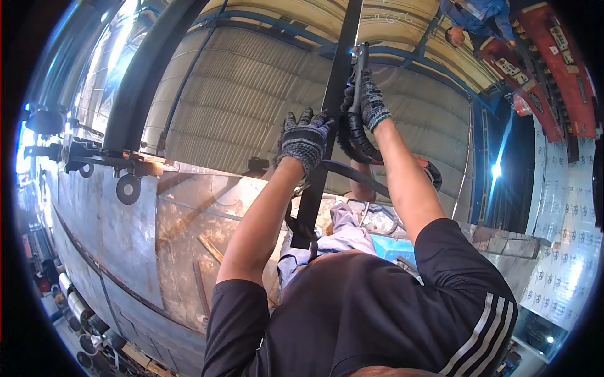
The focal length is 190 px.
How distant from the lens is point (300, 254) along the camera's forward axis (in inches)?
24.67

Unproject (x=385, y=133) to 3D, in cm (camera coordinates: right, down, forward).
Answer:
(16.1, -11.2, 40.2)

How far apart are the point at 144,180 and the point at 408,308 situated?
6.774 ft

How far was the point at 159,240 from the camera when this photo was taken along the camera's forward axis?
1.37 m

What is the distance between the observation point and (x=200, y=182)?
1372 millimetres

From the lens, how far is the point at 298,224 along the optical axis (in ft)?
1.65

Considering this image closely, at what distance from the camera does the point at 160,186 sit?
135.6cm

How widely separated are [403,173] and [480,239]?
235.1cm

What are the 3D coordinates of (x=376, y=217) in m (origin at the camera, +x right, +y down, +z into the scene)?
(0.502, 0.275, 1.466)

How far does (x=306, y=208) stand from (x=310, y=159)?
0.15m

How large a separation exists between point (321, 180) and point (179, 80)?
73.0cm

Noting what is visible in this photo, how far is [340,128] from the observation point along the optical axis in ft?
1.88

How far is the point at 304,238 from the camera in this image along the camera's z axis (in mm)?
522

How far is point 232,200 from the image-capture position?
1.39 m

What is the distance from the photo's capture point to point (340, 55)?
495mm

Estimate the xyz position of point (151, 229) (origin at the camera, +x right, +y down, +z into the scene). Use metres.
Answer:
(-1.570, 0.444, 1.328)

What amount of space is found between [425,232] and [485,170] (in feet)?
6.42
